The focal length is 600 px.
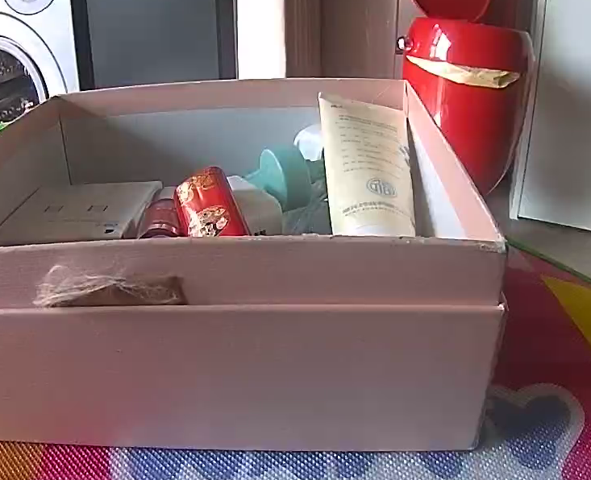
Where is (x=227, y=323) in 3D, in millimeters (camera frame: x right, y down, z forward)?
(-16, 20, 144)

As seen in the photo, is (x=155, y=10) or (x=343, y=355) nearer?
(x=343, y=355)

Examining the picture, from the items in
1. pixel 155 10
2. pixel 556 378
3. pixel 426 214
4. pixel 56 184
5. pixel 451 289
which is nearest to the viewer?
pixel 451 289

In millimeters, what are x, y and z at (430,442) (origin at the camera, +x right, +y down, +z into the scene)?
(39, 57, 160)

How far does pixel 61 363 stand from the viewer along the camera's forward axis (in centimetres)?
15.2

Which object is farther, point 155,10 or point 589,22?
point 589,22

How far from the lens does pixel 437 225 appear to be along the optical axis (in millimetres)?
213

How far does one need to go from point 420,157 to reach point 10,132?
19.1 cm

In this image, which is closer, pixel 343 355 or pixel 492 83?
pixel 343 355

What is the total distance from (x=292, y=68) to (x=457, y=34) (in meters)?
0.328

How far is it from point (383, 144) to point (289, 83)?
2.81 inches

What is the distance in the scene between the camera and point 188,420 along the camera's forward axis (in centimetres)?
15.9

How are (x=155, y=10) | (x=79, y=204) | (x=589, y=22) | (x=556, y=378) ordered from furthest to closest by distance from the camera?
(x=589, y=22), (x=155, y=10), (x=79, y=204), (x=556, y=378)

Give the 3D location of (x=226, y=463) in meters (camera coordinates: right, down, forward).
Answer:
(-0.020, 0.064, 0.163)

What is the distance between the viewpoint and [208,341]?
147 millimetres

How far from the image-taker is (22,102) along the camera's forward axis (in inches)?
62.44

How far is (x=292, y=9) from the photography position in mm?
1119

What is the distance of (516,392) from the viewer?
0.184 metres

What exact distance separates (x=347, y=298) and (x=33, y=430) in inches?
4.13

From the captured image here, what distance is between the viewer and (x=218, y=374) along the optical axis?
15.1cm

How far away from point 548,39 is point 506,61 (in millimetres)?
431

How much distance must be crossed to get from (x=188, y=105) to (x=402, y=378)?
21.4 centimetres

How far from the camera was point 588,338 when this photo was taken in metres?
0.214
